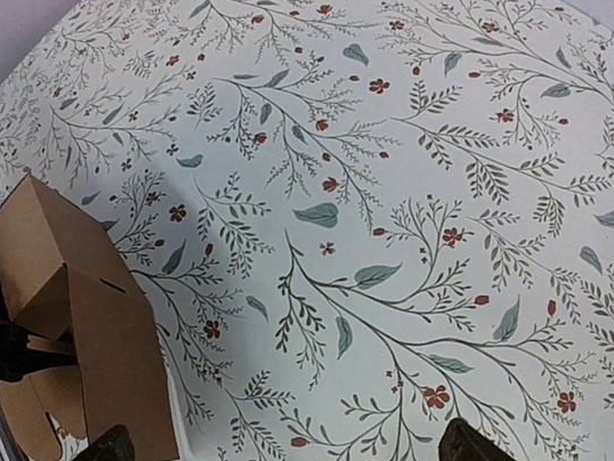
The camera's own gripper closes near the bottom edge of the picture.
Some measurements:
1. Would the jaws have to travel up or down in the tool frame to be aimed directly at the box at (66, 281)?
Down
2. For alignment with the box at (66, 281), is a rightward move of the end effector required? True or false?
False
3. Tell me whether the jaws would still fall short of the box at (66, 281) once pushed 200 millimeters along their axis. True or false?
False
